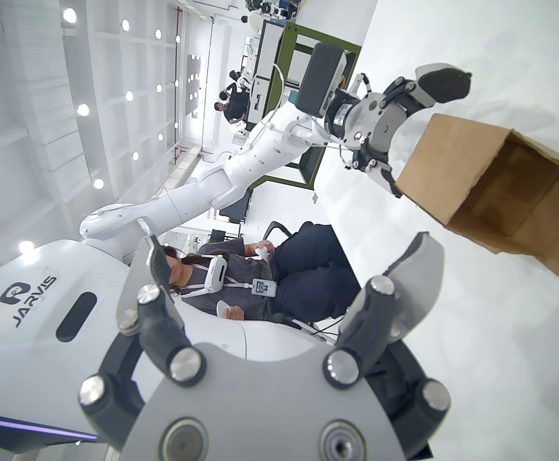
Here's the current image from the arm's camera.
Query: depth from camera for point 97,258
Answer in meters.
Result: 0.340 m.
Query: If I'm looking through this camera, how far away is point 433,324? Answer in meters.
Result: 0.242 m.
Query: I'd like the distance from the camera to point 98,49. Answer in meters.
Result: 3.666 m.
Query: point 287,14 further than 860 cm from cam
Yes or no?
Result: No.
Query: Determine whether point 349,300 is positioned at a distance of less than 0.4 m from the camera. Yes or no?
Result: No.
